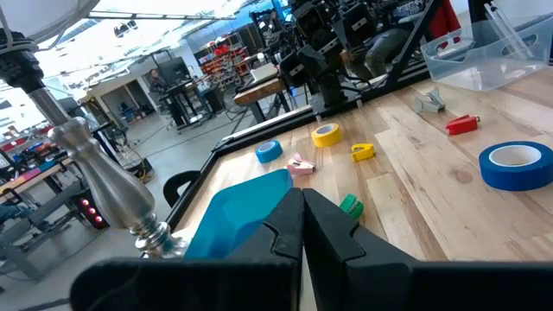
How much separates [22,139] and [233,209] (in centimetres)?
438.8

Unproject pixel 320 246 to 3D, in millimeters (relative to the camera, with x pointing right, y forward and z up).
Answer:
(11, 76, -24)

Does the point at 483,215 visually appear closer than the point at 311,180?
Yes

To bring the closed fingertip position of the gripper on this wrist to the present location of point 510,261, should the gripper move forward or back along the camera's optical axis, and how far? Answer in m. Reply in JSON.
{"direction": "forward", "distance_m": 0.115}

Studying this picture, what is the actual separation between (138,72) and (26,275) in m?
3.255

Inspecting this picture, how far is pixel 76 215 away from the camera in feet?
11.639

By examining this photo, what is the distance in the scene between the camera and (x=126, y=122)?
16.316 feet

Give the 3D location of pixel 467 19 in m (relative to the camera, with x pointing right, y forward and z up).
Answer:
(0.466, 0.684, 0.343)

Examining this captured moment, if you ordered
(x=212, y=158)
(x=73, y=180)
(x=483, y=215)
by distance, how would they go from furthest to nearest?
(x=73, y=180)
(x=212, y=158)
(x=483, y=215)

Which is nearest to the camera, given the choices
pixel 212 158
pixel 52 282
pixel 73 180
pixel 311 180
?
pixel 311 180

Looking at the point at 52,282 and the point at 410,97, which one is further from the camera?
the point at 52,282

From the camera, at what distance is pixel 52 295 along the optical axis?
2.496 meters

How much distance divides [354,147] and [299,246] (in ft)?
1.414

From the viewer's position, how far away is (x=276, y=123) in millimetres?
845

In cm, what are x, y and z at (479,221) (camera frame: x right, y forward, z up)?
(19.3, 26.7, -6.1)

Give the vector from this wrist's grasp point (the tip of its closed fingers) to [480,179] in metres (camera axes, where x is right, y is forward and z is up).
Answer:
(0.217, 0.202, -0.005)

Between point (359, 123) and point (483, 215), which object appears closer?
point (483, 215)

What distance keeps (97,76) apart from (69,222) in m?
2.307

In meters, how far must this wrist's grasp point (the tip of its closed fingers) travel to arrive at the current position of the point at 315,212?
0.027

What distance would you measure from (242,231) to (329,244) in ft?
1.287

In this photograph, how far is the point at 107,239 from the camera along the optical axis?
9.949ft

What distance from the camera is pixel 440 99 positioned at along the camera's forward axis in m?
0.496

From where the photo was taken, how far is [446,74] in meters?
0.588

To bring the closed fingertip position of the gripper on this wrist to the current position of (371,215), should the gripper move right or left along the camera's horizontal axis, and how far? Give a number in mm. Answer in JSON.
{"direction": "right", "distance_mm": 102}

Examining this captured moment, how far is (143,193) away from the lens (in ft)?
1.198

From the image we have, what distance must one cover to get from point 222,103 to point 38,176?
273.9cm

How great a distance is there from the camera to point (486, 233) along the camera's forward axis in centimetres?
25.3
